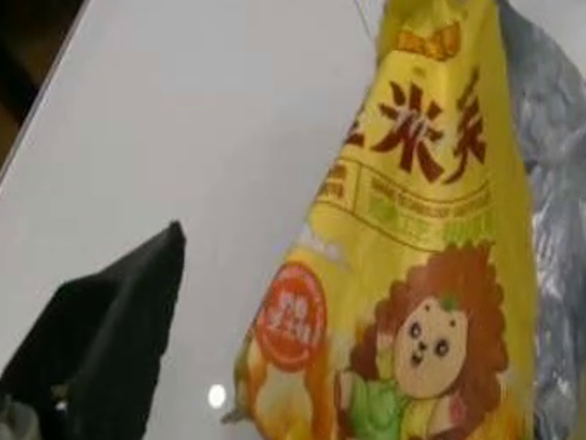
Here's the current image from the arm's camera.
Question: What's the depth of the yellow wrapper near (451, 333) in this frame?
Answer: 10.6 centimeters

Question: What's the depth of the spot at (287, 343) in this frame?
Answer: 11.2 centimeters

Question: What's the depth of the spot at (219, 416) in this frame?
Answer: 15.0 centimeters

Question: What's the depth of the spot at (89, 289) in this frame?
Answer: 10.2 centimeters

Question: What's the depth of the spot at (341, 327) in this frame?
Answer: 11.3 centimeters

